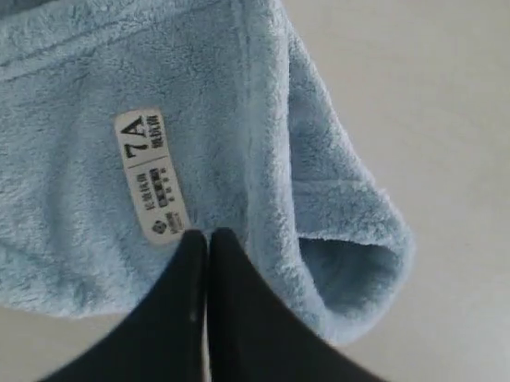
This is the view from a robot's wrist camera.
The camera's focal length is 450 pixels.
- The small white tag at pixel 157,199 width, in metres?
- 0.020 m
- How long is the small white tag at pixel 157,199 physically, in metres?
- 0.058 m
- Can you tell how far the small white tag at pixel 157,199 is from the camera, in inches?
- 7.7 in
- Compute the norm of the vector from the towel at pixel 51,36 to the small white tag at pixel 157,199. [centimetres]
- 8.0 cm
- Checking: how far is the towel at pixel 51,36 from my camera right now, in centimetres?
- 18.3 cm
